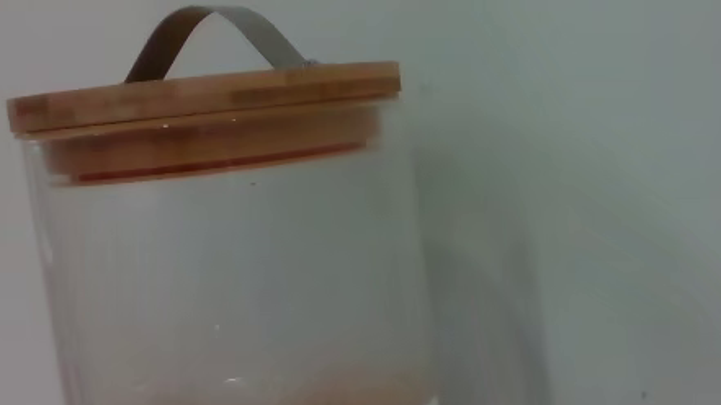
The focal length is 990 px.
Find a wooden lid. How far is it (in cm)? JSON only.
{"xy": [201, 103], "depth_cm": 33.9}
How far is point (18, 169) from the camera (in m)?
0.747
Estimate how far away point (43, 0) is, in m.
0.683
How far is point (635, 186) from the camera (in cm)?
43.3
